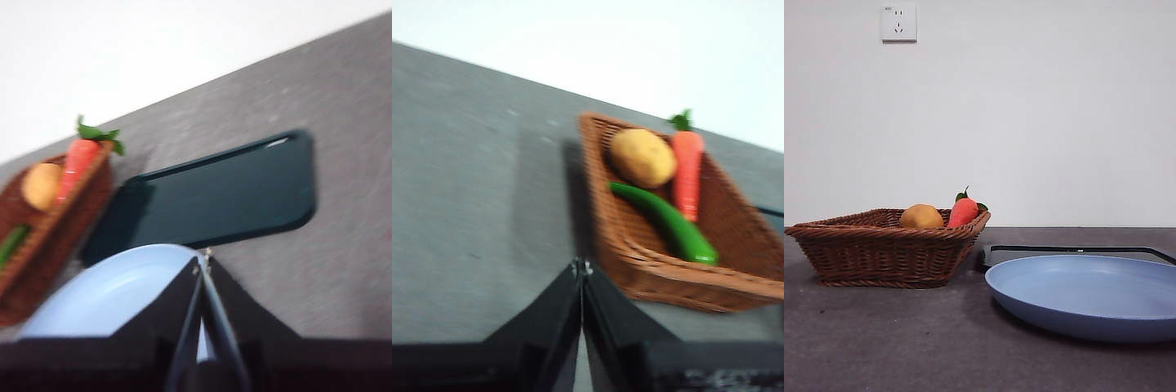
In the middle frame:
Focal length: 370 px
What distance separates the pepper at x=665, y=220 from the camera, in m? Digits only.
0.376
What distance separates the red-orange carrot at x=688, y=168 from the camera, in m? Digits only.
0.455
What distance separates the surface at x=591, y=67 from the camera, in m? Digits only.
0.732
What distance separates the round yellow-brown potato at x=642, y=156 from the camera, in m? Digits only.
0.432
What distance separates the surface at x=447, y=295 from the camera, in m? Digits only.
0.249
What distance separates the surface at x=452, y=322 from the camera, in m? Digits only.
0.234
